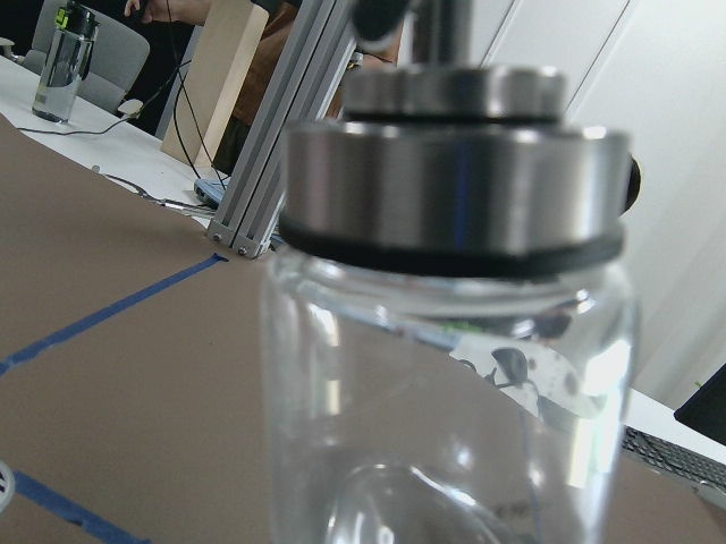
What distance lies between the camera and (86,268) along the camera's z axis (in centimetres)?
43.9

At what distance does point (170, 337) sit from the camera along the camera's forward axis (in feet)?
1.336

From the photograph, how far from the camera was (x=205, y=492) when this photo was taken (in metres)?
0.291

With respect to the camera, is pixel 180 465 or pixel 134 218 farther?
pixel 134 218

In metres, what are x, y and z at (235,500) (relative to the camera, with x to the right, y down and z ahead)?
(-0.073, 0.130, 0.296)

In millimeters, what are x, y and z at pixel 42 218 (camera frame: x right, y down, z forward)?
(-296, -48, 482)

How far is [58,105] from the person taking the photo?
1.075 meters

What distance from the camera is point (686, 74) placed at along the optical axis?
219.8cm

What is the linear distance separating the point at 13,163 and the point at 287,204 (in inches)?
12.39

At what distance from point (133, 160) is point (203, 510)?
38.39 inches

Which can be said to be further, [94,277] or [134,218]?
[134,218]

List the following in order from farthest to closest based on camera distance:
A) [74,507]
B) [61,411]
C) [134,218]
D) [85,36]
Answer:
[85,36]
[134,218]
[61,411]
[74,507]

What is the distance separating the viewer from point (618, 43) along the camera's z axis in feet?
7.256

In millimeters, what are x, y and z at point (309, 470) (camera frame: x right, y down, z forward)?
(-28, 101, 263)

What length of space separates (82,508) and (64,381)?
9.4 centimetres

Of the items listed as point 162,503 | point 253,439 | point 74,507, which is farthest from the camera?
point 253,439

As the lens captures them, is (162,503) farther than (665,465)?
No

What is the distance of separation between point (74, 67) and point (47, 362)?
947 mm

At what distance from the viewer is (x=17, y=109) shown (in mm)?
1052

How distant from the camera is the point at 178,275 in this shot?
502 mm

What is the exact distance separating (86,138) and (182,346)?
0.873m

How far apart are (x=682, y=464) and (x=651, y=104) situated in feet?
6.004

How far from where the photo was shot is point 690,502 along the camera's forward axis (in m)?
0.580
